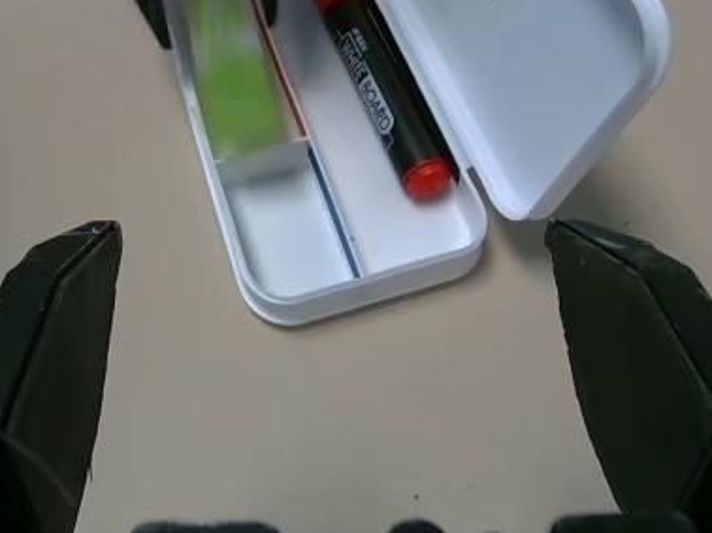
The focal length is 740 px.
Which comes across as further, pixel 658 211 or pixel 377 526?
pixel 658 211

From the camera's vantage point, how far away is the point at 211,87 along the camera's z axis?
26.1 cm

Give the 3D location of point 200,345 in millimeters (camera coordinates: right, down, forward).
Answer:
(-50, 25, 239)

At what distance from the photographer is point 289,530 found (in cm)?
21.4

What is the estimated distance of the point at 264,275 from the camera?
0.248 metres

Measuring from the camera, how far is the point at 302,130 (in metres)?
0.270

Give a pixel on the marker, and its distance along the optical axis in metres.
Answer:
(377,96), 0.270 metres

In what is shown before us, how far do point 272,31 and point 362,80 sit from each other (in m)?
0.052

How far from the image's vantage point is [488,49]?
25.3 centimetres

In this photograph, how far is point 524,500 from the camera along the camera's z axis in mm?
221

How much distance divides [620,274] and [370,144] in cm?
18.0

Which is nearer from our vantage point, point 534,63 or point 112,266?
point 112,266

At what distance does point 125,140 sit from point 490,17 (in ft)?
0.463

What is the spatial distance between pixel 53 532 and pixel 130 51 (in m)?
0.249

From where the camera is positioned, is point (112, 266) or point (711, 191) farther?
point (711, 191)

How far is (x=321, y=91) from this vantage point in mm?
285

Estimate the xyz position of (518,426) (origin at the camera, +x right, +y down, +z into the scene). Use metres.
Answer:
(0.048, 0.047, 0.231)

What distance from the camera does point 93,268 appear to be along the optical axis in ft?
0.351
